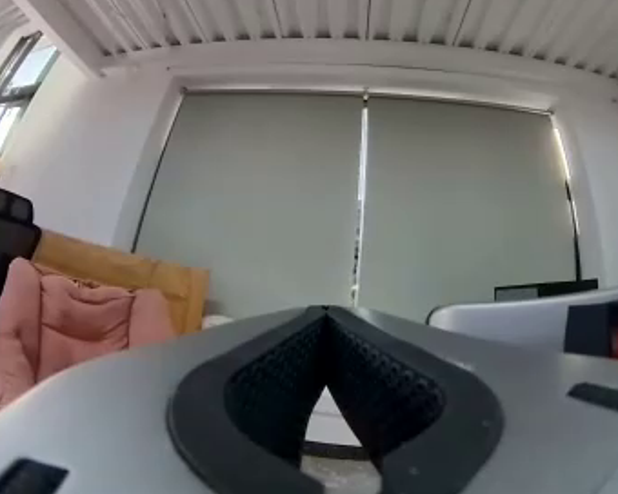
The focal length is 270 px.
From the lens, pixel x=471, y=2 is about 123 centimeters away.
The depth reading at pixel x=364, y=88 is 195 centimeters.
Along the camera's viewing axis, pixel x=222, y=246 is 194 centimeters out.
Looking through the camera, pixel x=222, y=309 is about 187 centimeters away.
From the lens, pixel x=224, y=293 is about 189 centimeters away.
